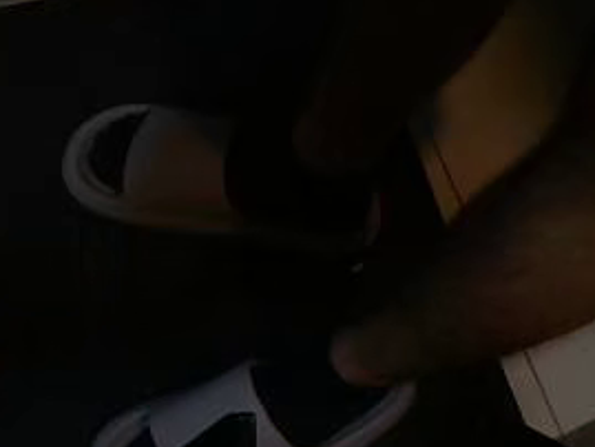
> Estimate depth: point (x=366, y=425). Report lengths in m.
about 0.682 metres
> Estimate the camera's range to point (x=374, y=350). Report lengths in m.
about 0.581 metres
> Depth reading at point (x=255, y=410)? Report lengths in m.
about 0.653 metres
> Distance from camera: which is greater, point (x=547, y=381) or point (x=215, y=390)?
point (x=547, y=381)
